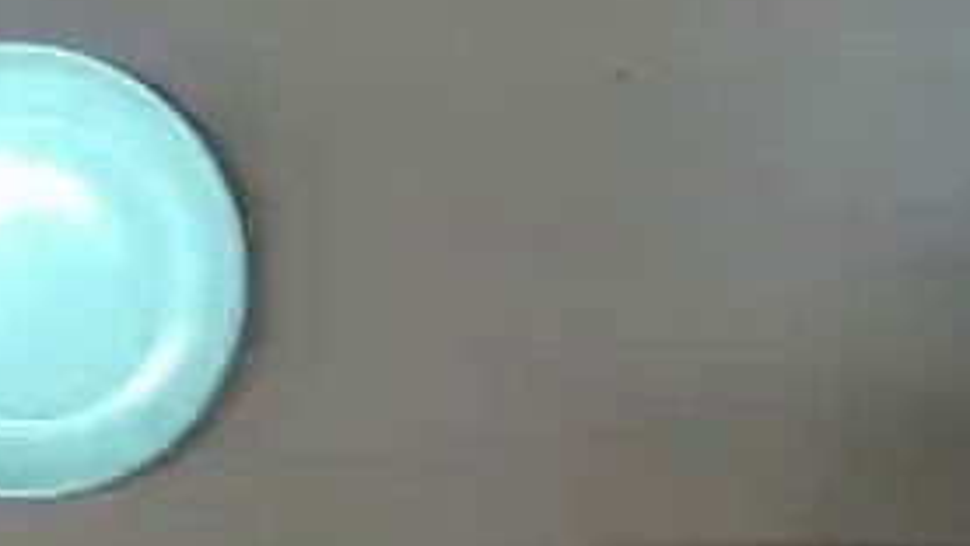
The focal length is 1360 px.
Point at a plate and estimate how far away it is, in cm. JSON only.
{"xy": [19, 253], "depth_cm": 61.2}
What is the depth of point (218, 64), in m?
0.606
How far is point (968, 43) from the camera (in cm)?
59.4
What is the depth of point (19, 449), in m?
0.619
